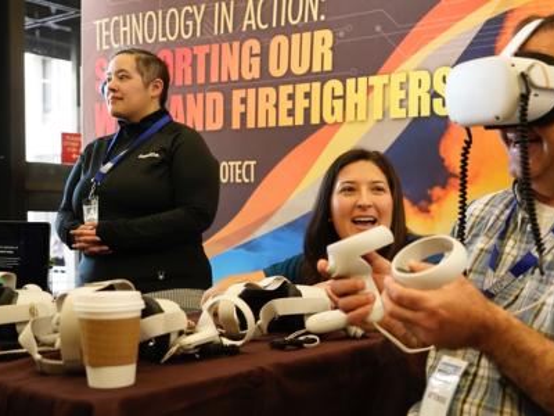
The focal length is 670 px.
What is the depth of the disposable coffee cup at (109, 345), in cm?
103.4
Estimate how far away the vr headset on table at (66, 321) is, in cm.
122.4
